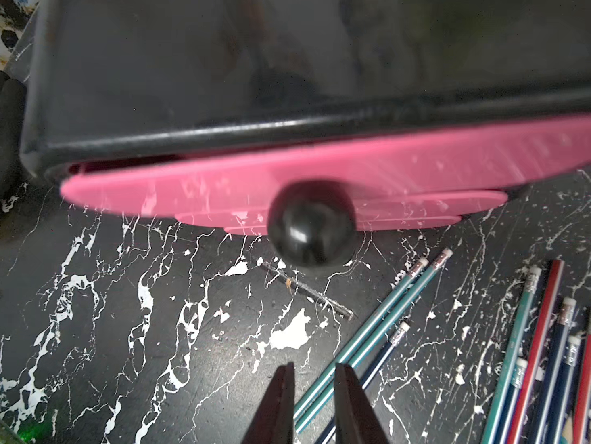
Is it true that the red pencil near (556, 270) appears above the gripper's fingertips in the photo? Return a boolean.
True.
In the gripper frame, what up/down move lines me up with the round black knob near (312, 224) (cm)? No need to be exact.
Up: 5 centimetres.
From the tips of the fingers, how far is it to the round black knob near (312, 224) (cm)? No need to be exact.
Around 5 centimetres.
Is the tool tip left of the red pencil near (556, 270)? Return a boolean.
True
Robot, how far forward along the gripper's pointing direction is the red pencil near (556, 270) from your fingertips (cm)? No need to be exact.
Around 11 centimetres.
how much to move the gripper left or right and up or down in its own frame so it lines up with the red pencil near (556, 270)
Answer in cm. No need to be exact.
Right: 18 centimetres and down: 3 centimetres.
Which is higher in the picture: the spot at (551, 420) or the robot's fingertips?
The robot's fingertips.
